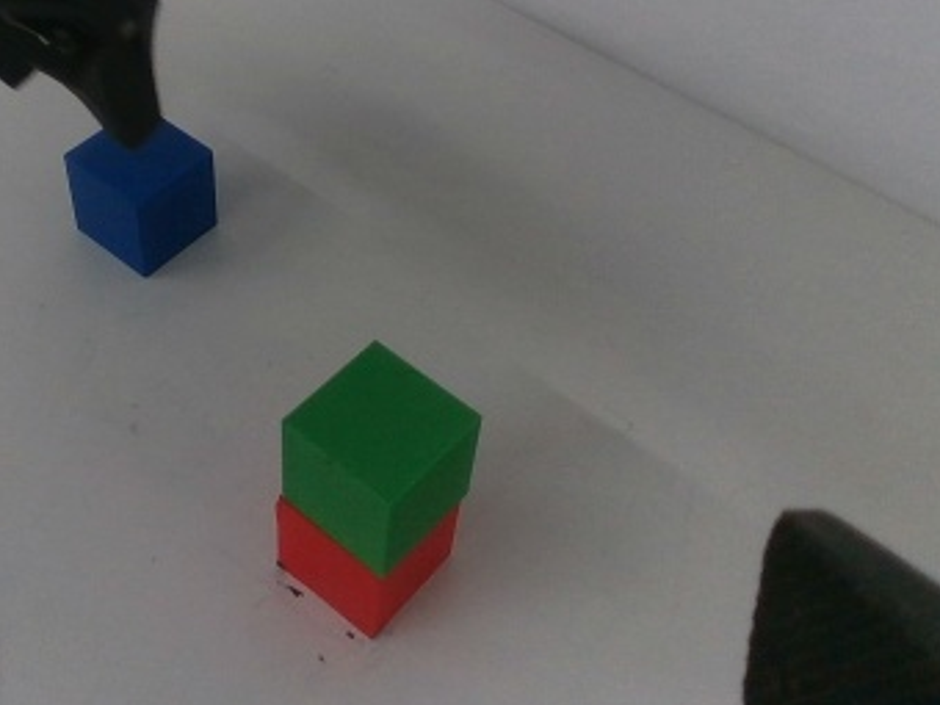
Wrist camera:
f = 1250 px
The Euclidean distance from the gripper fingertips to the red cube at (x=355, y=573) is 14 in.
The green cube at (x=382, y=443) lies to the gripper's right.
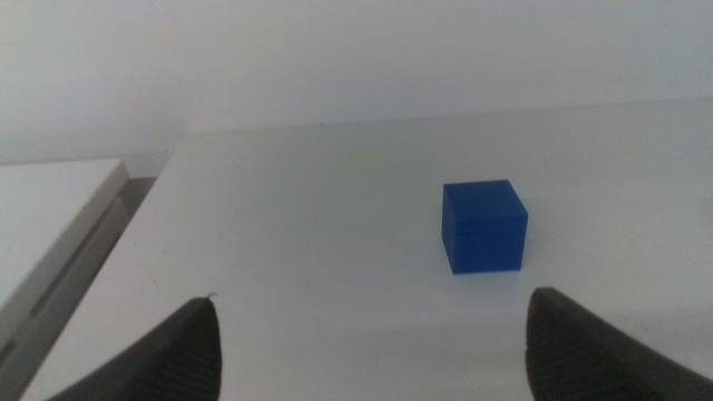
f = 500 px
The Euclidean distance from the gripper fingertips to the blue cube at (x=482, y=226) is 10 in.
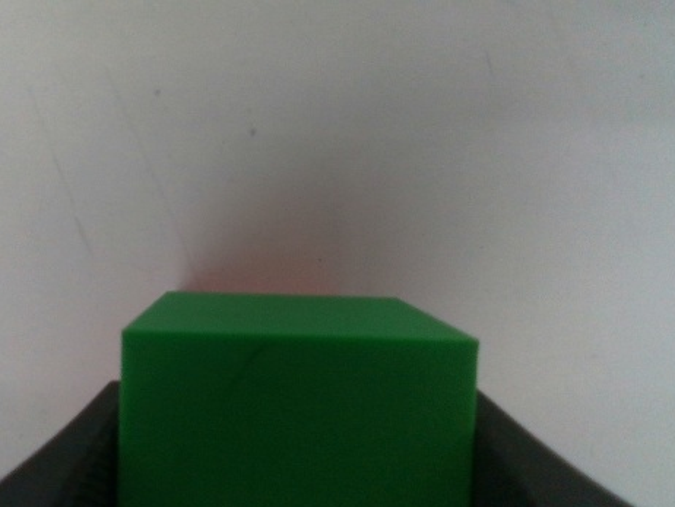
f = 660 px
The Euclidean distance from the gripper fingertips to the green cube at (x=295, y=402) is 1 in.
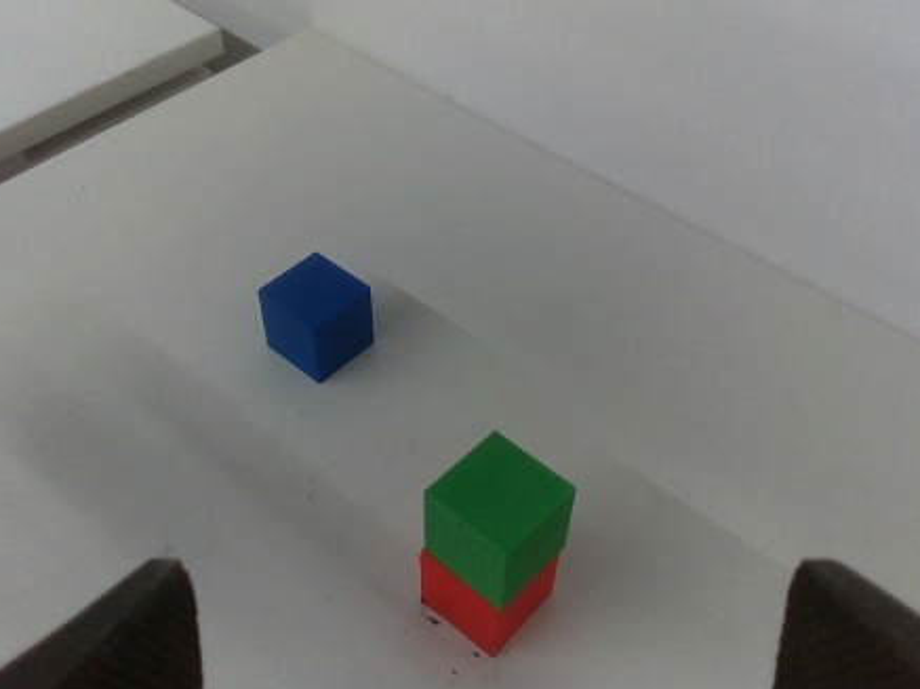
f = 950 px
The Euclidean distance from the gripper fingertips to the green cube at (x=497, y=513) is 12 in.
